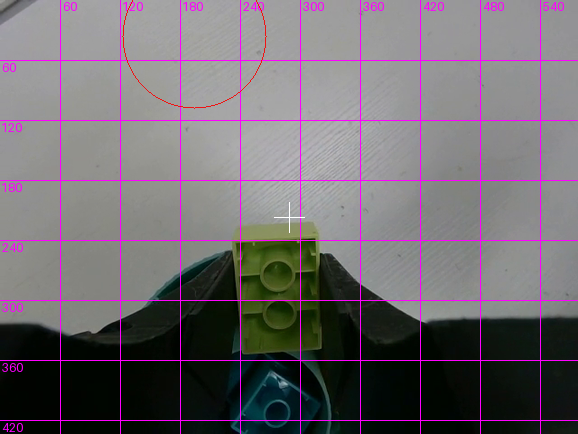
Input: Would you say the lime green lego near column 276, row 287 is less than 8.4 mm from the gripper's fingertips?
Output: no
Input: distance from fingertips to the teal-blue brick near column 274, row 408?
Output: 75 mm, roughly.
